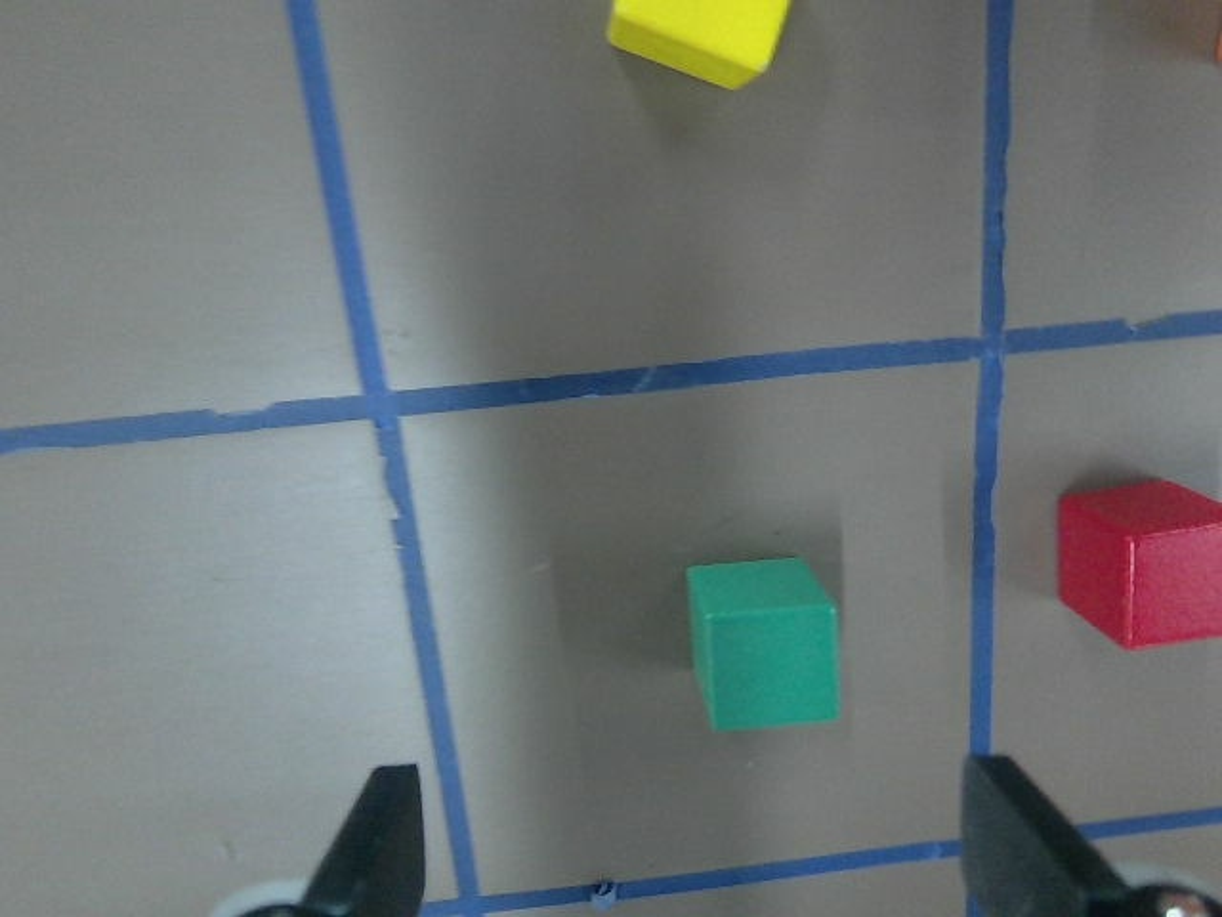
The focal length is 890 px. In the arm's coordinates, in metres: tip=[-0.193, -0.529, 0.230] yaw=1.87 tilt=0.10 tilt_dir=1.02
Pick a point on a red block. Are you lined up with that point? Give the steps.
Red block: pixel (1140, 562)
Where the gripper would land: (615, 509)
Offset right in the image ≈ 0.193 m
Offset up in the image ≈ -0.016 m
Image right, in the arm's axes = (cos(yaw), sin(yaw)) = (cos(1.87), sin(1.87)) = (-0.295, 0.956)
Image up, in the arm's axes = (-sin(yaw), cos(yaw)) = (-0.956, -0.295)
Move = offset right × image right + offset up × image up = 0.193 × (-0.295, 0.956) + (-0.016) × (-0.956, -0.295) = (-0.042, 0.189) m
Target = tip + move = (-0.193, -0.529) + (-0.042, 0.189) = (-0.235, -0.340) m
Length of the move = √((-0.042)² + 0.189²) = 0.194 m
Lined up (within 0.02 m)? 0.194 ≥ 0.02, so no
